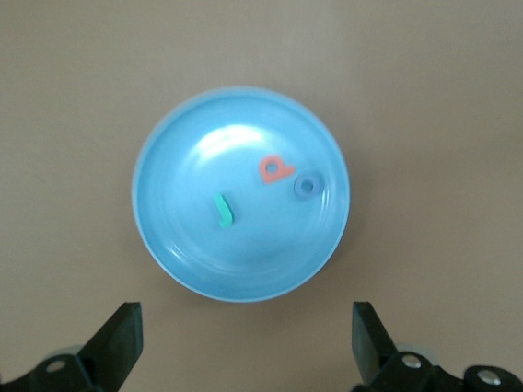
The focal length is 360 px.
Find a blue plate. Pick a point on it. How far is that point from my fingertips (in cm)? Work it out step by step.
Where the fingertips would meet: pixel (248, 310), depth ~ 16.4 cm
Blue plate: pixel (242, 184), depth ~ 34.4 cm
Ahead = object depth - fingertip depth = 34.4 - 16.4 = 18.0 cm
Right of the fingertips ~ -1.7 cm
Down from the fingertips ~ -5.3 cm
Total distance = sqrt(ahead**2 + right**2 + down**2) = sqrt(18.0**2 + (-1.7)**2 + (-5.3)**2) = 18.8 cm
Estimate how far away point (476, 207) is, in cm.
36.0
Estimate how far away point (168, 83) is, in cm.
33.7
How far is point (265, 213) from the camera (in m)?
0.347
